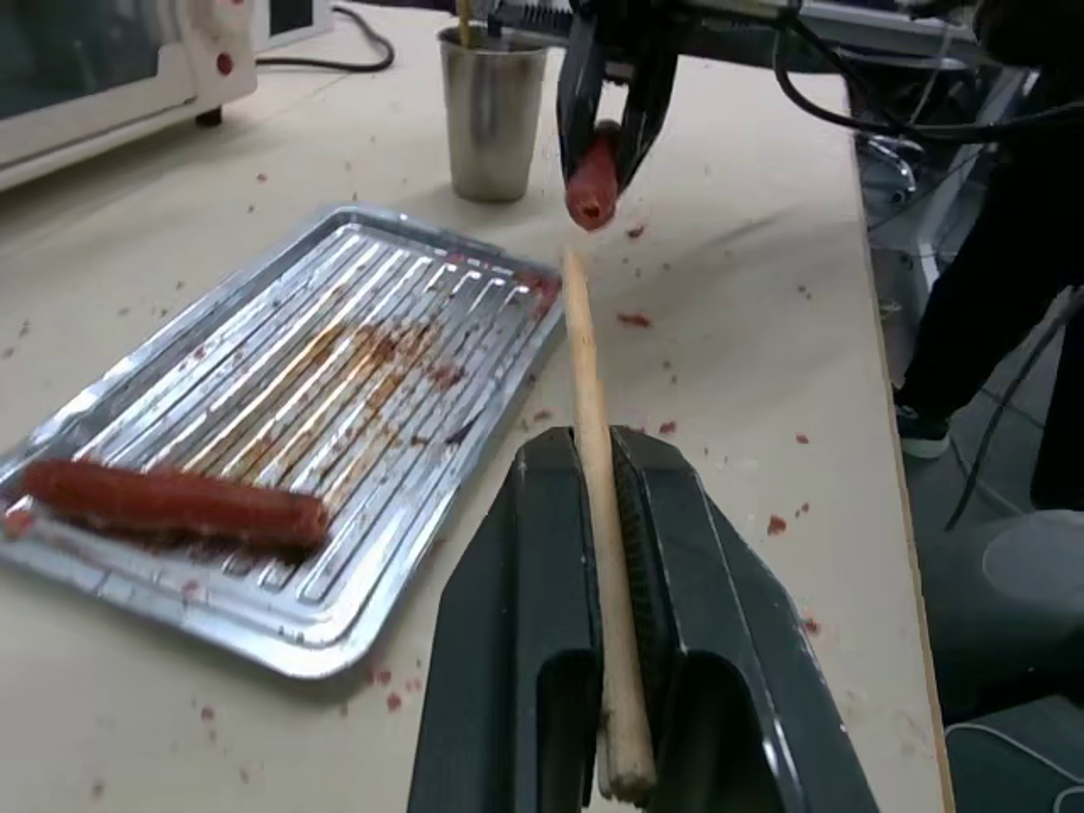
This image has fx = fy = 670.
At what distance from the camera does the skewer appear (metres)?
about 0.102 m
width of the steel cup (metres)?
about 0.051 m
distance from camera to the steel cup (metres)?
about 0.355 m
Actual length of the steel cup, please. [metres]
about 0.087 m
How far is the steel cup to the skewer (metres)?
about 0.306 m
